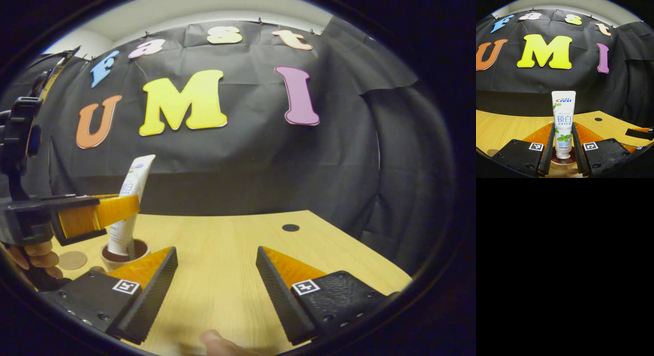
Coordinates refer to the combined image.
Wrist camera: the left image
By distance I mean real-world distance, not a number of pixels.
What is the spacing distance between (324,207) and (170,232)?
0.592 m

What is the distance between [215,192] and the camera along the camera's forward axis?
573 mm

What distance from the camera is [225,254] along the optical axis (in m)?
0.310

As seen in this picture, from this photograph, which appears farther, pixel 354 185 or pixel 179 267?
pixel 354 185

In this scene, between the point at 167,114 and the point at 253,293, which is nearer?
the point at 253,293

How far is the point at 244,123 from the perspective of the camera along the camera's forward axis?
54.8 cm

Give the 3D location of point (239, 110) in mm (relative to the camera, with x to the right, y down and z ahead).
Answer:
(11, -285, 547)

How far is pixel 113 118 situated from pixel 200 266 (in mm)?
751

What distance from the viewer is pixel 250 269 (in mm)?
260

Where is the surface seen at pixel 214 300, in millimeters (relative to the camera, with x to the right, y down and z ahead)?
(-27, 213, 172)

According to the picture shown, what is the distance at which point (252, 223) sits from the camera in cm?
48.2

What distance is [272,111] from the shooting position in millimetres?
540

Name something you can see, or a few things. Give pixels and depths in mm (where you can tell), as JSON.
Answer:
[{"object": "tan cup", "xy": [124, 254]}, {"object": "round brown coaster", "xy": [72, 260]}, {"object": "wooden desktop", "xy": [220, 257], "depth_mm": 299}]

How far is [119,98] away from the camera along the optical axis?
1.689 feet

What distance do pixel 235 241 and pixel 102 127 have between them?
789 mm

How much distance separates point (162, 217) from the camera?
0.506 m

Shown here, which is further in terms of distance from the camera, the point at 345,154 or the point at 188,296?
the point at 345,154

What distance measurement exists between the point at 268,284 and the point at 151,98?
0.768 meters
